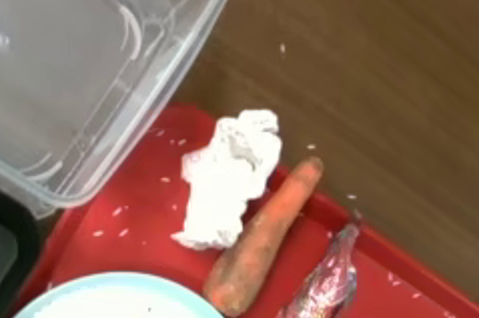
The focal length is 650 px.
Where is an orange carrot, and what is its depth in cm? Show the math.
Pixel: (241, 271)
Edge pixels: (219, 311), (296, 167)
Span in pixels = √((296 − 219)² + (311 − 167)²) = 163 px
Physical span ≈ 11.5 cm
Depth = focal length × physical span / span in pixels = 650 × 11.5 / 163 = 45.9 cm
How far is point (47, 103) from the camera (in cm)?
42.6
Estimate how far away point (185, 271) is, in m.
0.443
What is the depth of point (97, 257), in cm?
42.2
